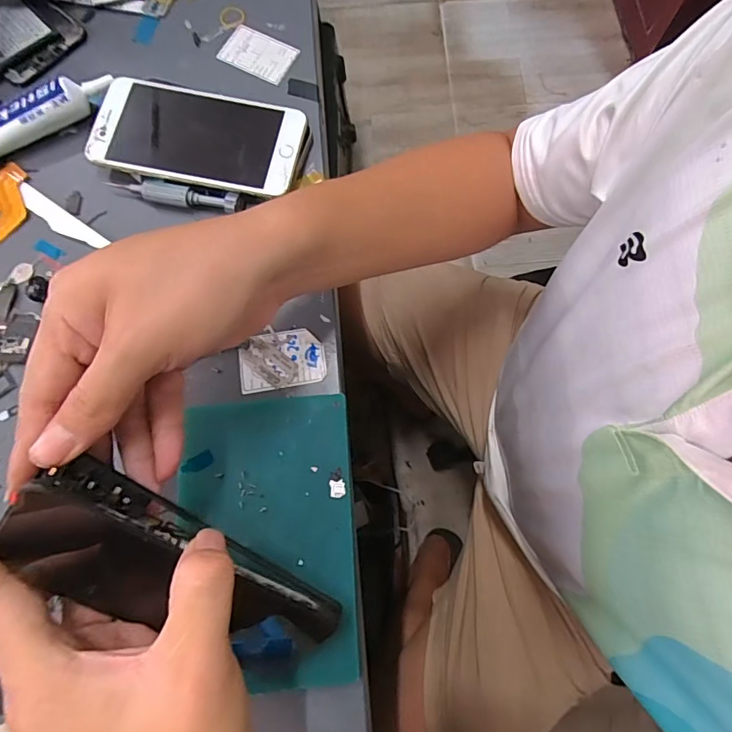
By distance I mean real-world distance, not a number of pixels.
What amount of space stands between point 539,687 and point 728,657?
13.38 inches

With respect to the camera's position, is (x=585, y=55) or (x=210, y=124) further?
(x=585, y=55)

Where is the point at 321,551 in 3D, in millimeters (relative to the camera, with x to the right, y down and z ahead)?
(-25, 111, 310)

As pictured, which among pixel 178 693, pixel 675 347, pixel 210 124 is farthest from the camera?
pixel 210 124

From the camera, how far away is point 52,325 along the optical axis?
0.721 feet

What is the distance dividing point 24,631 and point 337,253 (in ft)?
0.708

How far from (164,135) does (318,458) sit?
0.882 ft

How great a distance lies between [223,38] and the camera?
38.8cm

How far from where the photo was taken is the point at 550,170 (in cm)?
30.6

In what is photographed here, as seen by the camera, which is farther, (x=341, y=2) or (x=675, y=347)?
(x=341, y=2)

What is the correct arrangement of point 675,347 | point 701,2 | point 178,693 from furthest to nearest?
point 701,2 > point 675,347 > point 178,693

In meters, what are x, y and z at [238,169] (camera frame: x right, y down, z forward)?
(-0.095, -0.151, 0.350)

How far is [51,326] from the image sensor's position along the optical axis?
22.0 centimetres

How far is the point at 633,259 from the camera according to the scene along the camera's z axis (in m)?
0.246

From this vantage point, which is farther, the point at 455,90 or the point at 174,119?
the point at 455,90

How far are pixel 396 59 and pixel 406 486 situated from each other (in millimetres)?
1133

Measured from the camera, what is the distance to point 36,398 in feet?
0.753

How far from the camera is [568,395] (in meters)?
0.328

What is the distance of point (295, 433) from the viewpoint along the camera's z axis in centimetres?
32.0

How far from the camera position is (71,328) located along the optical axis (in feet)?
0.719

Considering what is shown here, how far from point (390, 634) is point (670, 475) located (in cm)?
60.6

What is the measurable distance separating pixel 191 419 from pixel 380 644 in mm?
548

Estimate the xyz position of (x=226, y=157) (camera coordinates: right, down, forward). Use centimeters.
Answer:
(-10.5, -16.2, 35.4)
